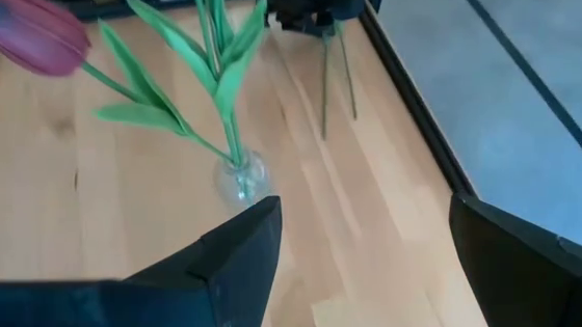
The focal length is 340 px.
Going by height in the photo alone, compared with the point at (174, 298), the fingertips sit higher.
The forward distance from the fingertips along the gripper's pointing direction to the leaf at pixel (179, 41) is 15.9cm.
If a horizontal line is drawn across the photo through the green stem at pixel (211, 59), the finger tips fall below it.
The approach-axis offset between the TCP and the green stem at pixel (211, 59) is 17.1cm.
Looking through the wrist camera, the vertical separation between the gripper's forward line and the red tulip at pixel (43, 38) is 5.2cm up.
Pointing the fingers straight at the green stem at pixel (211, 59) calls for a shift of 10.0cm to the left and 3.4cm up.
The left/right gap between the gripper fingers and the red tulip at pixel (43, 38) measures 14.1cm to the left.
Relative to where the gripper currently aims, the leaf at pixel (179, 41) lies 11.8cm to the left and 4.8cm up.
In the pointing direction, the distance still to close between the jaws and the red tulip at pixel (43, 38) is 6.7cm.
